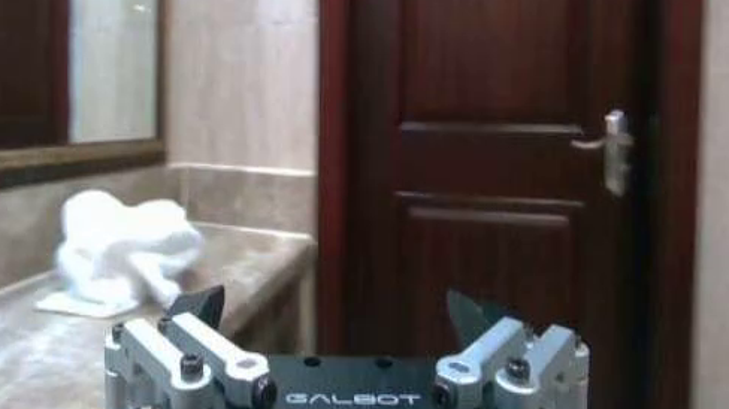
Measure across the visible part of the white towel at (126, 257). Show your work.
Actual size: about 20.3 cm
Opposite edges: (57, 249), (189, 266)
Size in pixels = sqrt((189 - 57)^2 + (266 - 249)^2) = 133 px
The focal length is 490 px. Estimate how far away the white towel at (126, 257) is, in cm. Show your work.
Distance = focal length * actual size / size in pixels = 490 * 20.3 / 133 = 74.8 cm
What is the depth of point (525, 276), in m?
1.178
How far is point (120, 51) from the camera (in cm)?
133.9
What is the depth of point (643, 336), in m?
1.060
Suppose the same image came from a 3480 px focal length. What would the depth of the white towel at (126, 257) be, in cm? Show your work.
Distance = focal length * actual size / size in pixels = 3480 * 20.3 / 133 = 531.2 cm
